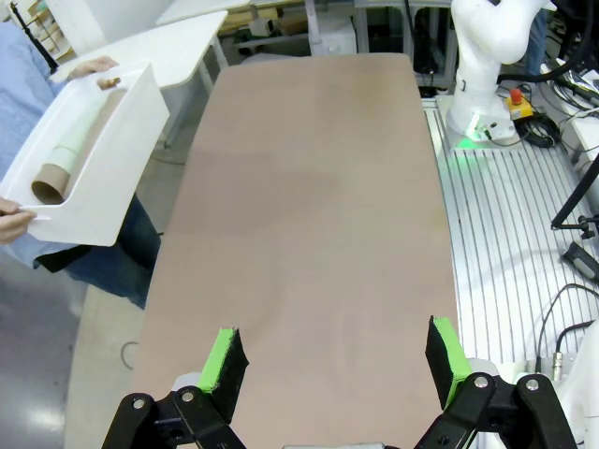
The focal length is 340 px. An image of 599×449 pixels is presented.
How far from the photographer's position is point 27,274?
190.8cm

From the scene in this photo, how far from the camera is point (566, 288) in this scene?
0.632 metres

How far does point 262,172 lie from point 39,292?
206.9 centimetres

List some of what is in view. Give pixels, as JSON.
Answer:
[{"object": "white basket", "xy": [117, 159]}]

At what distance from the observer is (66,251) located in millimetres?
706

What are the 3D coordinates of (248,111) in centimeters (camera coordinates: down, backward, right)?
(-32.6, -88.6, -14.2)

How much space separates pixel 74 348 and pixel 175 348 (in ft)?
5.050

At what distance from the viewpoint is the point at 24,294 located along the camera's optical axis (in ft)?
5.993

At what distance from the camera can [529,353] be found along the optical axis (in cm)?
58.8

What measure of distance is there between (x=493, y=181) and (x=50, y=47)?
2806mm

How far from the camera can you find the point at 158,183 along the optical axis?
2060 millimetres

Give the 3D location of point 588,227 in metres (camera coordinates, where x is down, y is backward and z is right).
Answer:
(-0.007, -0.596, 0.680)

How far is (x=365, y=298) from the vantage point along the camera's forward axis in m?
0.584

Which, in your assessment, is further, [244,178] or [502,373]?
[244,178]

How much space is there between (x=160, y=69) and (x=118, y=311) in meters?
1.290

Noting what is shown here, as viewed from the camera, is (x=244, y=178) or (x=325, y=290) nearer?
(x=325, y=290)

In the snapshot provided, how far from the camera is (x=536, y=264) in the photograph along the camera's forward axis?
0.683 metres

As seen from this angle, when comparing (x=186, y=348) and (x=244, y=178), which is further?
(x=244, y=178)
